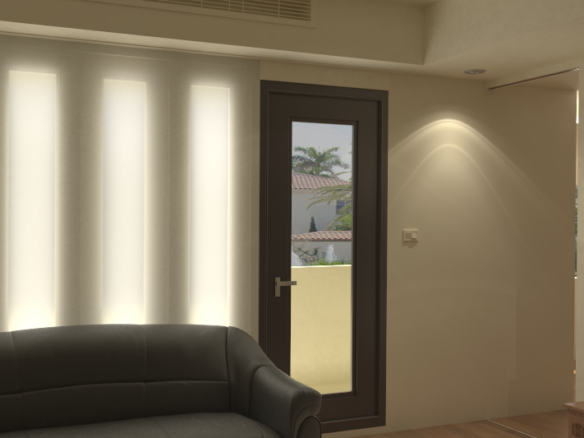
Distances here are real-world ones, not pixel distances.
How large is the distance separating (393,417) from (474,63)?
2.56 metres

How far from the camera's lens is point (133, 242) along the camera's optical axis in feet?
14.6

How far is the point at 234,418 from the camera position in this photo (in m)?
3.95

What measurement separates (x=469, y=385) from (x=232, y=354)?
2.18 meters

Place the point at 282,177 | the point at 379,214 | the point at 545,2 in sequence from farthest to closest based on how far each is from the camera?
the point at 379,214
the point at 282,177
the point at 545,2

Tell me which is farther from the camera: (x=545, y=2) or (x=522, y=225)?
(x=522, y=225)

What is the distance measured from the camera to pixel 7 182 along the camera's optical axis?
4130 mm

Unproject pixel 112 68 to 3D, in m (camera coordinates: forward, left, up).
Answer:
(4.40, 1.09, 0.92)

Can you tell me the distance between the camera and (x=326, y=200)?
514 centimetres

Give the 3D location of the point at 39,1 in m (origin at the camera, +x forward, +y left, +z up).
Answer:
(3.94, 1.39, 1.19)

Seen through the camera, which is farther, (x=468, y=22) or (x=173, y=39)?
(x=468, y=22)

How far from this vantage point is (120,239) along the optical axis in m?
4.42

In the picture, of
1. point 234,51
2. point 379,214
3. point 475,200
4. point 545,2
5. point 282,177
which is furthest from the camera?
point 475,200

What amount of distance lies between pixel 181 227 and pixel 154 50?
112 cm

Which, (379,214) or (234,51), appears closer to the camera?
(234,51)

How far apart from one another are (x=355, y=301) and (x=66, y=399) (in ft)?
7.18

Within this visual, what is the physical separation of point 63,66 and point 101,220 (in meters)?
0.94

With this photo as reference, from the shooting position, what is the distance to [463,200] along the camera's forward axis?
5588 millimetres

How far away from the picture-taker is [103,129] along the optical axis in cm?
437

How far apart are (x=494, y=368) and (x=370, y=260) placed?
4.63 ft

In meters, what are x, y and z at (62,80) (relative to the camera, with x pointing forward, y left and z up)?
(4.26, 1.36, 0.82)

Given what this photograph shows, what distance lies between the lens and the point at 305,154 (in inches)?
199

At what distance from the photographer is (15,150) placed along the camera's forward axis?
4.15 m
